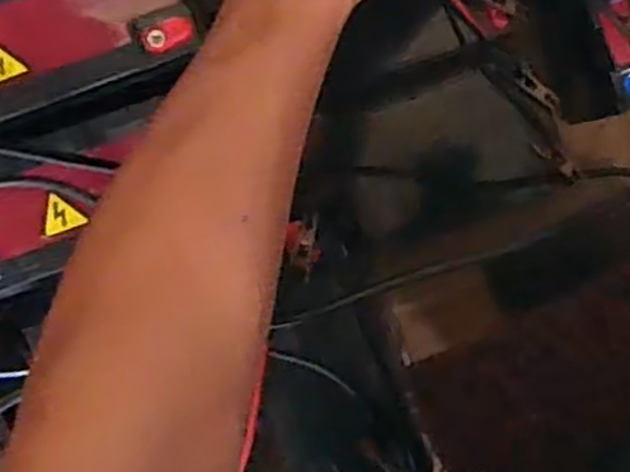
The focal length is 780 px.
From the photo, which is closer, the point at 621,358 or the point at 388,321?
the point at 621,358

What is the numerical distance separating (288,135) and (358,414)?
18.9 cm

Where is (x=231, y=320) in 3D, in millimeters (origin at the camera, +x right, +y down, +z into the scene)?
(-28, 32, 311)

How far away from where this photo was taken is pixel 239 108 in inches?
13.40

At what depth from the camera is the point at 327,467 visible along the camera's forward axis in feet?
1.566

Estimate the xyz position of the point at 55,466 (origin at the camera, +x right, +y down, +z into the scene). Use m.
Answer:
(-0.077, 0.073, 0.276)

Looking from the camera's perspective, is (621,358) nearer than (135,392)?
No

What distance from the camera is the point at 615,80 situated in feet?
1.443

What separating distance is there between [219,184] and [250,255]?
3.0 cm

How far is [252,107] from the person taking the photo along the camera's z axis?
34.2 centimetres

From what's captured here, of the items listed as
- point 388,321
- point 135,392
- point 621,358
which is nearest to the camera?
point 135,392

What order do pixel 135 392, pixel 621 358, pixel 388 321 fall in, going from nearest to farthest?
pixel 135 392, pixel 621 358, pixel 388 321

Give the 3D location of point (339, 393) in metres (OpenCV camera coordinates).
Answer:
(0.018, 0.093, 0.472)

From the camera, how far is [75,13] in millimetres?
477

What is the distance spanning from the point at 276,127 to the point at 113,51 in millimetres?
172

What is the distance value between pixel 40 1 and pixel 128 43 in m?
0.049

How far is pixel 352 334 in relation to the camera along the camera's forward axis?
1.542ft

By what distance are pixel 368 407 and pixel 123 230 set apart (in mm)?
210

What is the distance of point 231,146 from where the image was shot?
1.089 ft

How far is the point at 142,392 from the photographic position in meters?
0.288

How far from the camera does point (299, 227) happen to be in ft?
1.511

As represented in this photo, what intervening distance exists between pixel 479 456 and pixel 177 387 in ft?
0.473
